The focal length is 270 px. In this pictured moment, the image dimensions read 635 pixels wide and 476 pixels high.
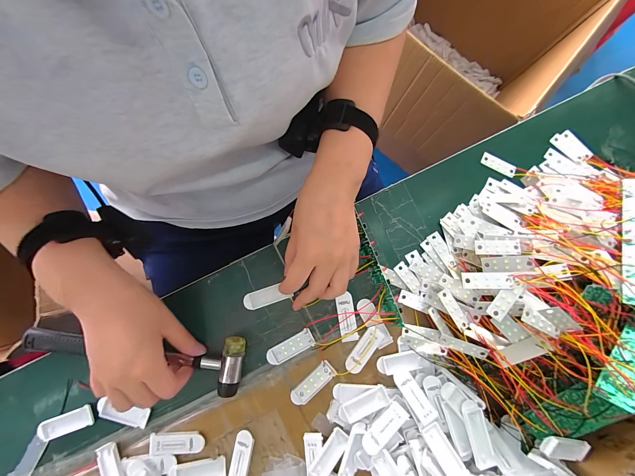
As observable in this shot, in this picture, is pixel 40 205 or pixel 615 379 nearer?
pixel 615 379

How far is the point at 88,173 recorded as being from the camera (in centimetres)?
20.9

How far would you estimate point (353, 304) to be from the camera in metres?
0.325

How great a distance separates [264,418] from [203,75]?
34.1 centimetres

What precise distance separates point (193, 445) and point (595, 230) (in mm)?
488

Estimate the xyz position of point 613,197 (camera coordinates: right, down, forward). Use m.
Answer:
(0.343, -0.047, 0.315)

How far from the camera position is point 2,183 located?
9.60 inches

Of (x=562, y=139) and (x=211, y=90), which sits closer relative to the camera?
(x=211, y=90)

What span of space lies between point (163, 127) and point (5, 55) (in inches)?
3.02

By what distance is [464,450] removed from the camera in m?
0.278

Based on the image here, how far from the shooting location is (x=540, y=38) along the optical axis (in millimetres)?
948

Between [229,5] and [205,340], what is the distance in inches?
12.20

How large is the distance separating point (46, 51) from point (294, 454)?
0.399 metres

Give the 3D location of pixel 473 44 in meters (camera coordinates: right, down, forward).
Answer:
(0.678, -0.843, 1.184)

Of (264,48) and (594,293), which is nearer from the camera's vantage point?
(264,48)

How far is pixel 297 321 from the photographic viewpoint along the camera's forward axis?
1.066 ft

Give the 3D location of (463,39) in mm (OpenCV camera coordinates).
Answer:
(651, -887, 1214)

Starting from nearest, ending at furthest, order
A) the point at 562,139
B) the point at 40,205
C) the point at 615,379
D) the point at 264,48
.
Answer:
the point at 264,48
the point at 615,379
the point at 40,205
the point at 562,139

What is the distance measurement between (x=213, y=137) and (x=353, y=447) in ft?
1.117

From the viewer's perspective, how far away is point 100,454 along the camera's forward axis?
0.294 m

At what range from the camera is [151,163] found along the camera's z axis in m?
0.211

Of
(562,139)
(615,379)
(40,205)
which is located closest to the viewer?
(615,379)

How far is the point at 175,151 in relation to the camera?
21.0cm
